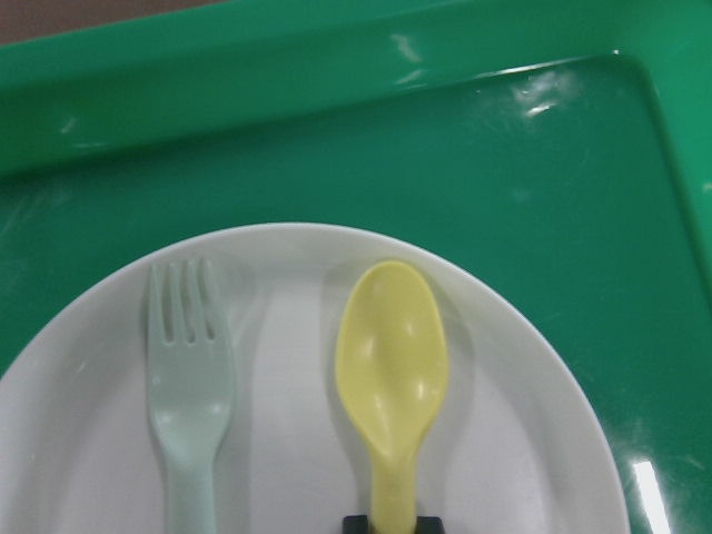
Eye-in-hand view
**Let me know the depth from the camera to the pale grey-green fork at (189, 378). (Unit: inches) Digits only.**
6

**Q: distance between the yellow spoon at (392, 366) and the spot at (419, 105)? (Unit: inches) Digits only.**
4

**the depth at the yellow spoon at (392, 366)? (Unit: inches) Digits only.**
6

